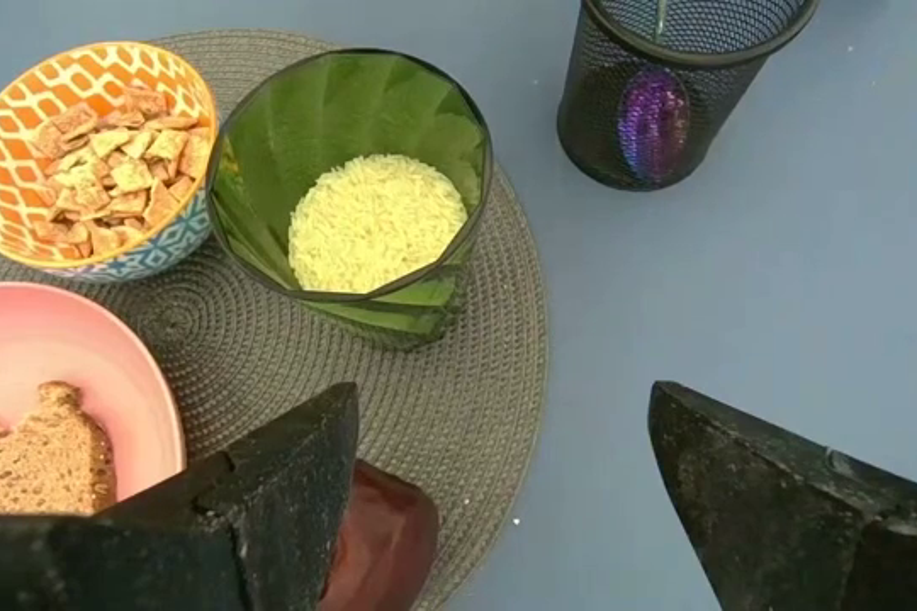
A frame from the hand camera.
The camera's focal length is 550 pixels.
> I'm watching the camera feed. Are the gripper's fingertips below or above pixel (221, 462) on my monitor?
Above.
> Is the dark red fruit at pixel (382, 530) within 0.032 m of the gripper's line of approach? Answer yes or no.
No.
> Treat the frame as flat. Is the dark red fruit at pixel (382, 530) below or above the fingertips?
Below.
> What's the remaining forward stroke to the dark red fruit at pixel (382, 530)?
3.8 cm.
